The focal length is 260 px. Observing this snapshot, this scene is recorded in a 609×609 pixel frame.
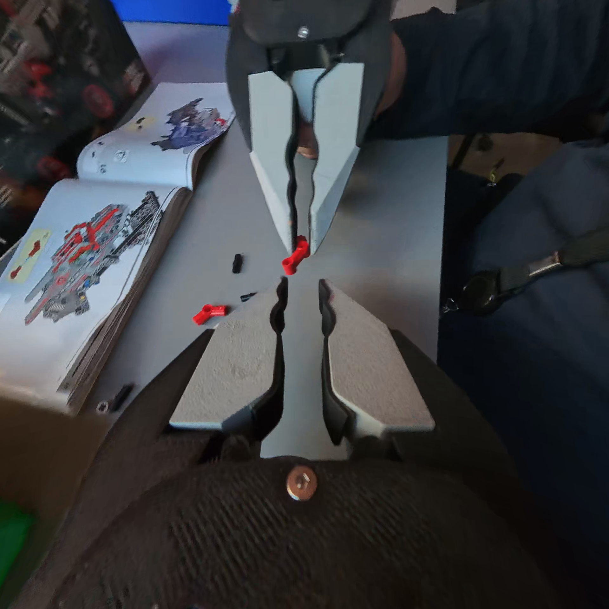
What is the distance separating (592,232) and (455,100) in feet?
0.521

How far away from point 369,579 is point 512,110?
0.327 metres

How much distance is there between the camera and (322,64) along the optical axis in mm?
149

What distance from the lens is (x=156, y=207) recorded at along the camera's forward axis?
0.212 m

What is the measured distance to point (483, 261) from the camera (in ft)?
0.635

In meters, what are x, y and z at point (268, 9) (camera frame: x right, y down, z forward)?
(-0.019, -0.156, 0.135)

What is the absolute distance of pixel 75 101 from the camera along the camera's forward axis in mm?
258

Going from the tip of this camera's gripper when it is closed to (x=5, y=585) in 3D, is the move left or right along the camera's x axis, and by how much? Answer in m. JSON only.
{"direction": "left", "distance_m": 0.151}

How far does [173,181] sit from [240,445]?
259 mm

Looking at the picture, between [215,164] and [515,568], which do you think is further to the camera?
[215,164]

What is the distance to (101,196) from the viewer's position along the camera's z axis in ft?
0.744

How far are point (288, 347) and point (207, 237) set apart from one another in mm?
122

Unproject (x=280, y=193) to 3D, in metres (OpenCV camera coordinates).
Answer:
(-0.014, -0.066, 0.151)

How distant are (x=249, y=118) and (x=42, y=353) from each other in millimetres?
206

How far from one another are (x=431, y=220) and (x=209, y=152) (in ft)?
0.751

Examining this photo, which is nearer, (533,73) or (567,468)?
(567,468)

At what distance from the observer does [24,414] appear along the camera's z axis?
166mm

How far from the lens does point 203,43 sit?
0.380m

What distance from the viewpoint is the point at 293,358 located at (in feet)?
0.548

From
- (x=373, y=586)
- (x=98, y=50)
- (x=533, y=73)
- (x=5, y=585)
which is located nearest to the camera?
(x=373, y=586)

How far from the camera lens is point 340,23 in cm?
13.2

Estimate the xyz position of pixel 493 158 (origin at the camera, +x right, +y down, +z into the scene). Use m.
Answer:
(0.868, -0.673, 1.175)

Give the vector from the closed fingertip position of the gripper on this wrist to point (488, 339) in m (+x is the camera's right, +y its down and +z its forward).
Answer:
(0.125, 0.039, 0.021)

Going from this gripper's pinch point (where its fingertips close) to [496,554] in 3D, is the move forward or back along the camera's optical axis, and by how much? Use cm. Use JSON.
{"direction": "back", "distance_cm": 11.1}

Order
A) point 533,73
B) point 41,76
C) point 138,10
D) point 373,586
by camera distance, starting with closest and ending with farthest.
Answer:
point 373,586
point 533,73
point 41,76
point 138,10

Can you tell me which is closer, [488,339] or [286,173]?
[286,173]

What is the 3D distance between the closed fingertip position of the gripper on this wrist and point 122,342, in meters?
0.139
